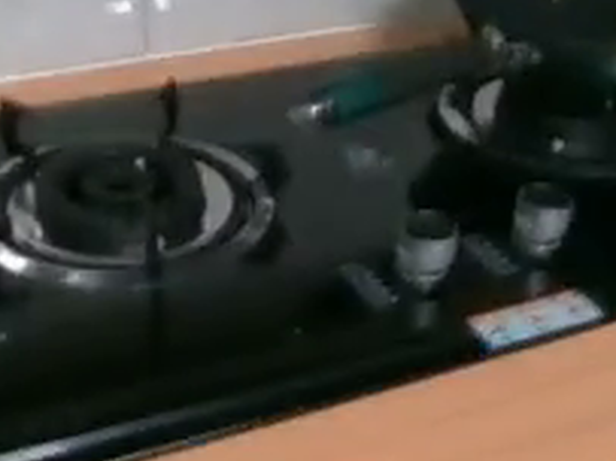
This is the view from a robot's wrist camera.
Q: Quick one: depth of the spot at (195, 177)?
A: Around 71.7 centimetres.
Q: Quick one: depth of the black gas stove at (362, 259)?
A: Around 66.0 centimetres.
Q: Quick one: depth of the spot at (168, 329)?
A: Around 58.4 centimetres.
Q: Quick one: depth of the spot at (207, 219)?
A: Around 68.0 centimetres.
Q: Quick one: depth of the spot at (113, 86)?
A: Around 86.5 centimetres.
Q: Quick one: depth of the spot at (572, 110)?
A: Around 75.6 centimetres.
